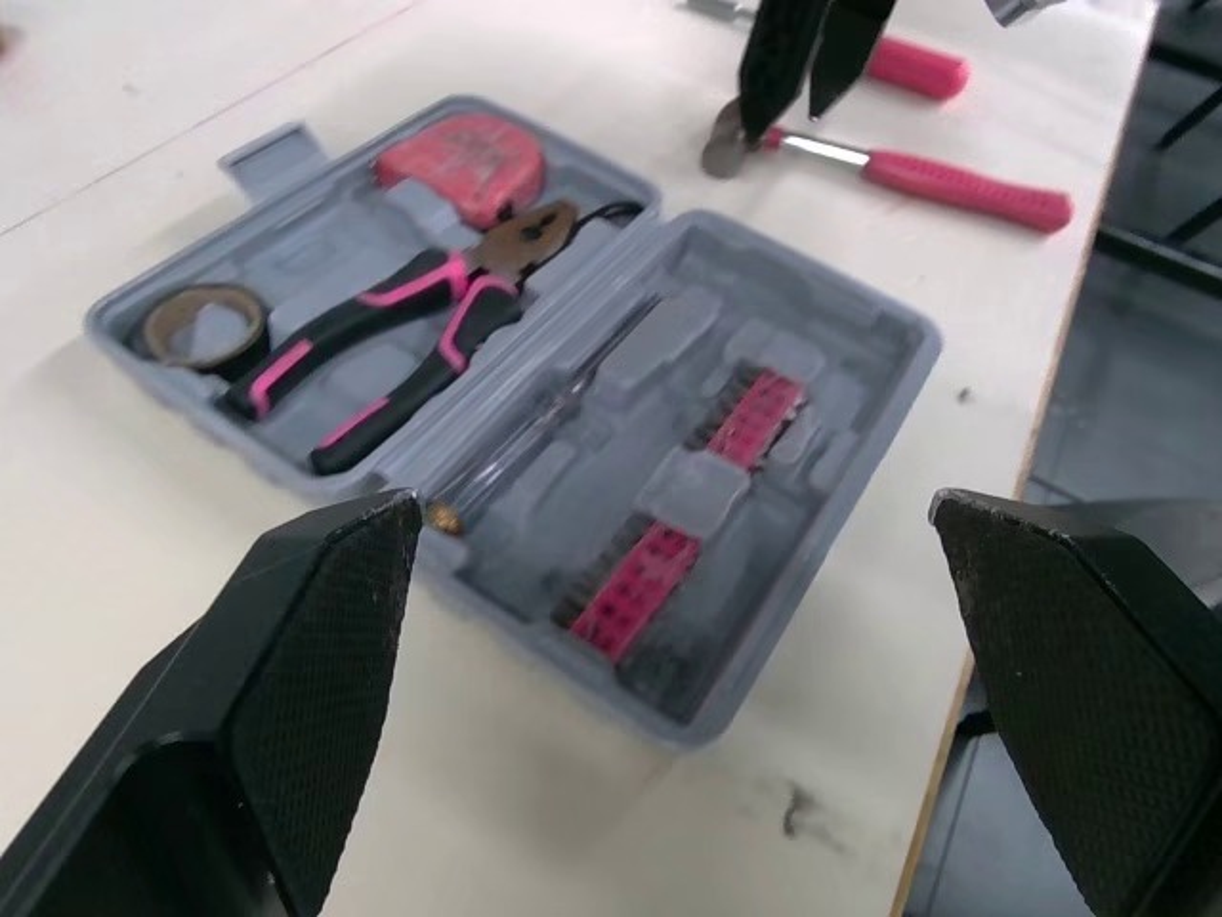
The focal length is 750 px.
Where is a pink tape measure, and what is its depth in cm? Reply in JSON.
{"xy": [478, 161], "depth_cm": 31.6}
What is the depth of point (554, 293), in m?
0.28
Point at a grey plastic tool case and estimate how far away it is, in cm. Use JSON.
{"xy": [325, 234], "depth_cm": 29.4}
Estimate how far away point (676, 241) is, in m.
0.31
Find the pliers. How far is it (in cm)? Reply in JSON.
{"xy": [478, 281], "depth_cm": 27.9}
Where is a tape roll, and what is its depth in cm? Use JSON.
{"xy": [180, 314], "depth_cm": 26.3}
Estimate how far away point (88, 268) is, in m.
0.28
